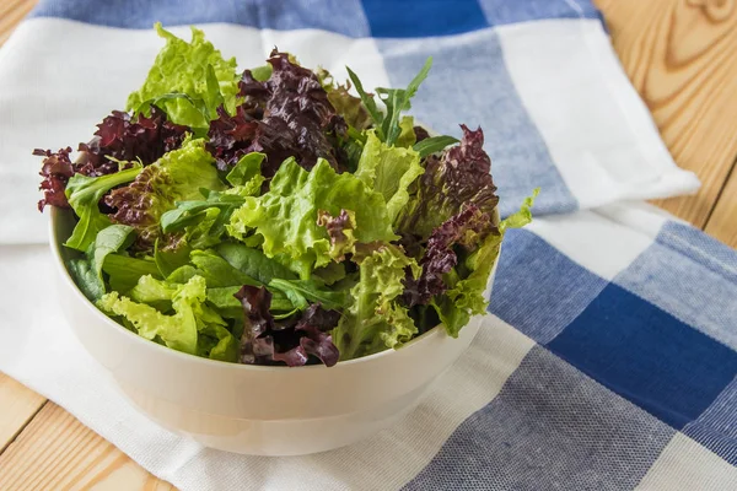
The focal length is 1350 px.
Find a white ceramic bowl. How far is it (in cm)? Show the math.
Location: (257, 388)
Endpoints: (80, 340), (412, 406)
Apparent size = √((412 − 80)² + (406 − 340)²) = 338 px
Real size ≈ 13.7 cm
Depth = focal length × real size ÷ apparent size = 1350 × 13.7 ÷ 338 = 54.7 cm
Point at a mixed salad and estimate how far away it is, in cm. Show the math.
Location: (278, 212)
Endpoints: (42, 183), (525, 224)
Apparent size = √((525 − 42)² + (224 − 183)²) = 485 px
Real size ≈ 19.8 cm
Depth = focal length × real size ÷ apparent size = 1350 × 19.8 ÷ 485 = 55.1 cm
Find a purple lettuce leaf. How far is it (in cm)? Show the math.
Location: (109, 150)
Endpoints: (41, 184), (186, 127)
Apparent size = √((186 − 41)² + (184 − 127)²) = 156 px
Real size ≈ 6.8 cm
Depth = focal length × real size ÷ apparent size = 1350 × 6.8 ÷ 156 = 58.8 cm
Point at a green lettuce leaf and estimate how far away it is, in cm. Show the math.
Location: (302, 214)
Endpoints: (227, 226), (386, 205)
Apparent size = √((386 − 227)² + (226 − 205)²) = 160 px
Real size ≈ 6.3 cm
Depth = focal length × real size ÷ apparent size = 1350 × 6.3 ÷ 160 = 53.2 cm
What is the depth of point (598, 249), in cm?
75.4
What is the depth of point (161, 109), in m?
0.61
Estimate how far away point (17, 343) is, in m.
0.66
